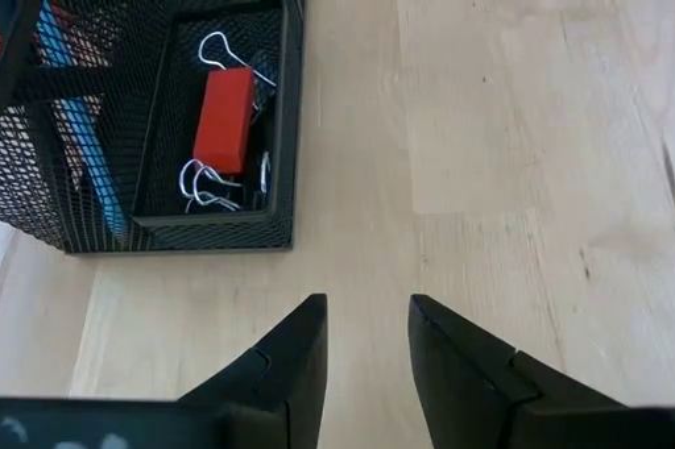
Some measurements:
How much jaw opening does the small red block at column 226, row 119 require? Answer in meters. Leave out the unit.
0.022

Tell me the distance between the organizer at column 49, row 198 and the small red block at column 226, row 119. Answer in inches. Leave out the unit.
2.8

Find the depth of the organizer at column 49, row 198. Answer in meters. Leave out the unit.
0.155

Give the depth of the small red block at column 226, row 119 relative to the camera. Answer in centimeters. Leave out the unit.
17.4

